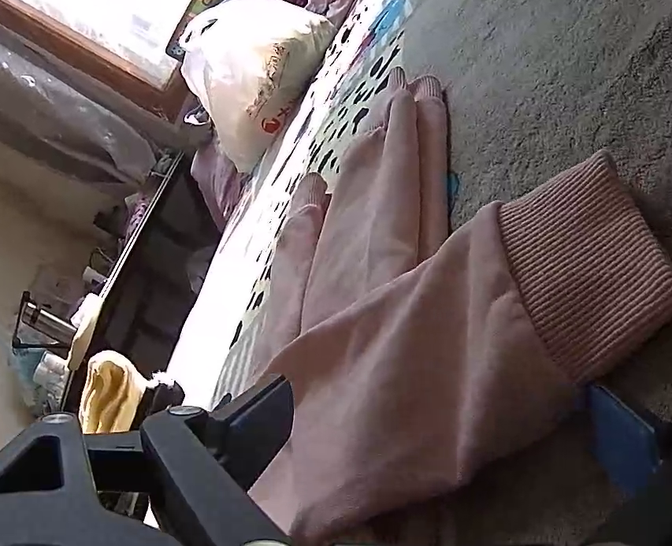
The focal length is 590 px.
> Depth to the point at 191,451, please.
8.3 centimeters.
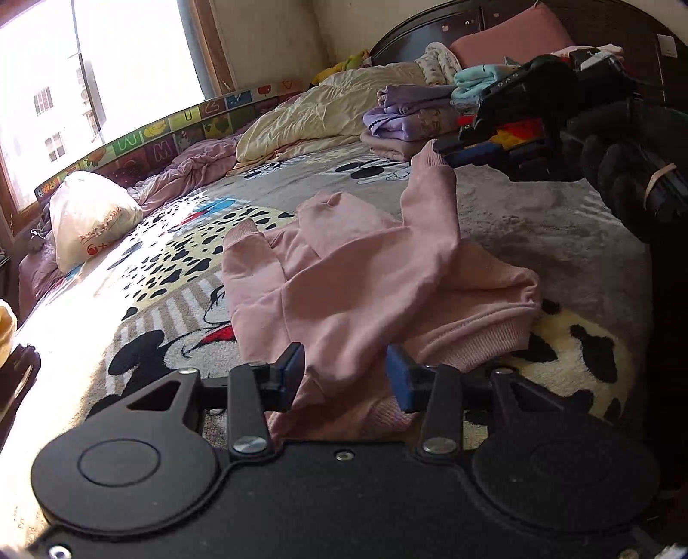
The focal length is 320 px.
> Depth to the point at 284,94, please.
175.4 centimeters.
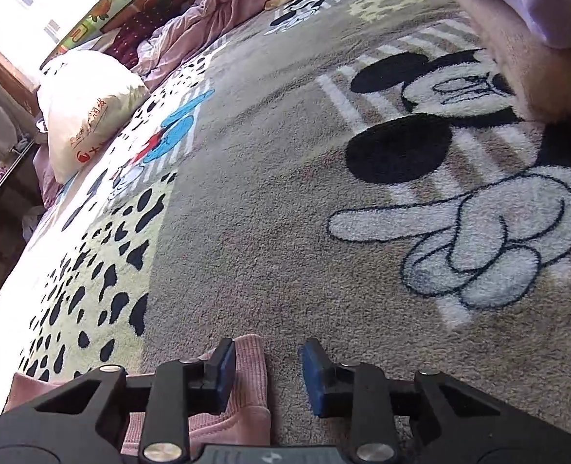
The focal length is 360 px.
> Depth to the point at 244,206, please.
25.6 centimeters.
